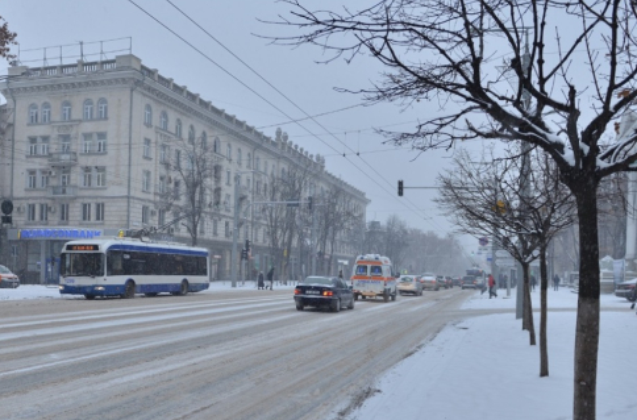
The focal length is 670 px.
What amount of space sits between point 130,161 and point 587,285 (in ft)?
167

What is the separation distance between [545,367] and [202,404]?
5207mm

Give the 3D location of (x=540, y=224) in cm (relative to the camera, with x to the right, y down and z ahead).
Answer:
(383, 25, 1171)

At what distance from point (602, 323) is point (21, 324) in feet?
53.3

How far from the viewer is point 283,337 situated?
15867 mm

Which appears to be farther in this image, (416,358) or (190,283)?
(190,283)

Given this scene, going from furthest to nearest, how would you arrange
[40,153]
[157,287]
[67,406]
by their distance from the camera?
1. [40,153]
2. [157,287]
3. [67,406]

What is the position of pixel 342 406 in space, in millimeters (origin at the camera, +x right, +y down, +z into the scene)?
(307, 2496, 8480)

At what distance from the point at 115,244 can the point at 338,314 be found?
39.7 feet

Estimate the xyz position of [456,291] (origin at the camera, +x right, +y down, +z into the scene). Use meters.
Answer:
(13.07, 7.78, 64.05)

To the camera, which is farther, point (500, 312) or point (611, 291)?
point (611, 291)

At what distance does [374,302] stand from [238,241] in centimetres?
3767

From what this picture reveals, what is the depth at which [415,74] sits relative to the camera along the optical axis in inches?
228

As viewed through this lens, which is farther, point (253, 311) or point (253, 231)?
point (253, 231)

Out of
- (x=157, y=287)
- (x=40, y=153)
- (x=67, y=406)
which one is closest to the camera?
(x=67, y=406)

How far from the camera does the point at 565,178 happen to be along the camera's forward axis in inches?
222

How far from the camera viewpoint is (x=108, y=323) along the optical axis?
17.7m

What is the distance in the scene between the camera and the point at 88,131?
5445cm

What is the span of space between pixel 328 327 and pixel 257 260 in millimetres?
56851

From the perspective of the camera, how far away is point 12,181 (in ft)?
185

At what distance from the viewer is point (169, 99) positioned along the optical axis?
2242 inches

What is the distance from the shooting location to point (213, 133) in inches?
2562

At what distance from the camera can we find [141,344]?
13.3m
